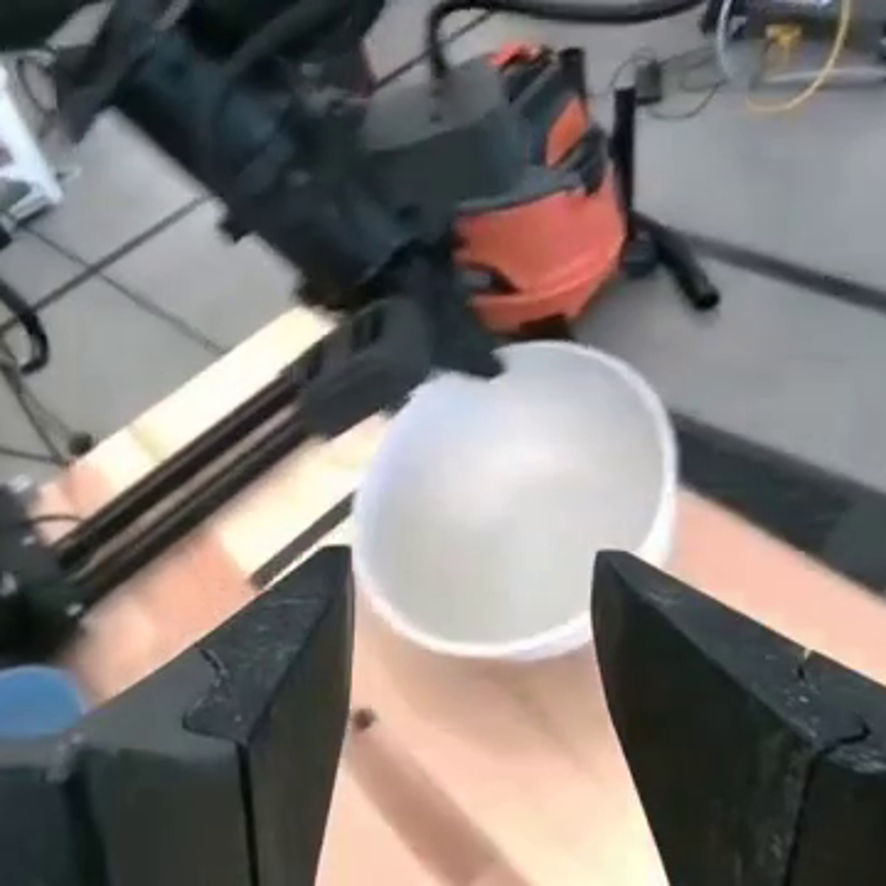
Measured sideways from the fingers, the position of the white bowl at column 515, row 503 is 2.0 in right.
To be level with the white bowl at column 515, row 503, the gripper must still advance 11.5 in.
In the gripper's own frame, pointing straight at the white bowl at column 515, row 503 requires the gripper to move down.
